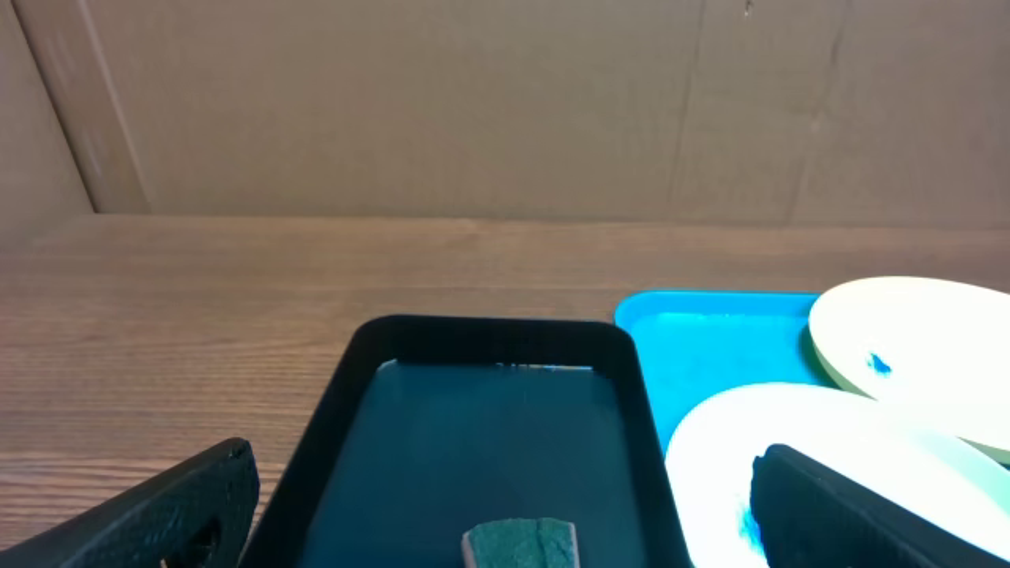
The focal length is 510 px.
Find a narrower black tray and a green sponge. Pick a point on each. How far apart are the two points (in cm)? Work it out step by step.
Narrower black tray: at (363, 393), depth ≈ 34.4 cm
Green sponge: at (521, 543), depth ≈ 22.6 cm
Gap across the image ≈ 11.1 cm
Depth gap = 34.4 - 22.6 = 11.8 cm
Straight-line distance = sqrt(gap across the image^2 + depth gap^2) = sqrt(11.1^2 + 11.8^2) = 16.2 cm
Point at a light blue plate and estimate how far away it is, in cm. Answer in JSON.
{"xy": [712, 458], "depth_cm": 28.9}
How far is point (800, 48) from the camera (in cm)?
51.9
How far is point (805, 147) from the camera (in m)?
0.568
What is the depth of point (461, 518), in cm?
26.7
